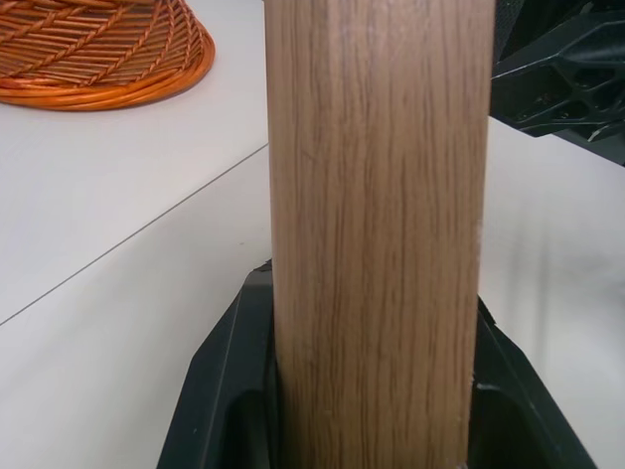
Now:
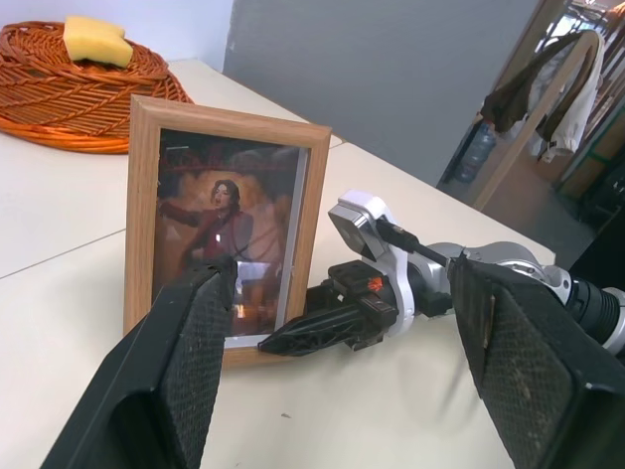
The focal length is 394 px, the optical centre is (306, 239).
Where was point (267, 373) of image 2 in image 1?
hidden
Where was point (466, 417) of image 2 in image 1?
out of view
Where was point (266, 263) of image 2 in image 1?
moved
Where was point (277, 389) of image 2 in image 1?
hidden
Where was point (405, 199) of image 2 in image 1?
hidden
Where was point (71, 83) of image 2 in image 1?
[39, 11]
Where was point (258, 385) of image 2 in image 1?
hidden
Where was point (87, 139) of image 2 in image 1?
[78, 92]
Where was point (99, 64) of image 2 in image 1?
out of view
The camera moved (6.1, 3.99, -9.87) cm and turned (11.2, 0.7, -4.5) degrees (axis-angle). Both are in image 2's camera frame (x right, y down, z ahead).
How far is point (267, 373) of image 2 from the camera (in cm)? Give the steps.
Same point in image 1: hidden, so can't triangulate
Depth ≈ 28.5 cm
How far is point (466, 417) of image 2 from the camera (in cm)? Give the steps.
Same point in image 1: out of view, so can't triangulate
Depth ≈ 30.6 cm
